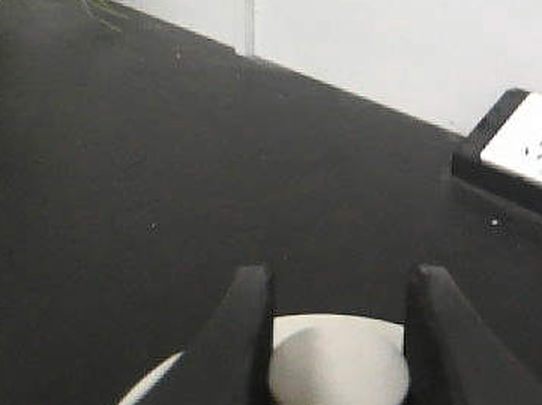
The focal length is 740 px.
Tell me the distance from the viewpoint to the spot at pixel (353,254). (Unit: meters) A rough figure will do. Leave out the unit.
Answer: 0.56
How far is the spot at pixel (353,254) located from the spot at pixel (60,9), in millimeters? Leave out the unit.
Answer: 880
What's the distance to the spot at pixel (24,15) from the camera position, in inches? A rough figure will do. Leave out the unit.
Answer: 47
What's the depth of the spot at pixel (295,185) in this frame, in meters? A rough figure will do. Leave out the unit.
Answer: 0.67
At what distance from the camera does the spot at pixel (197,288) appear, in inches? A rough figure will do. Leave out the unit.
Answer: 21
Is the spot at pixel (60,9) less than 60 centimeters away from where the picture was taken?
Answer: no
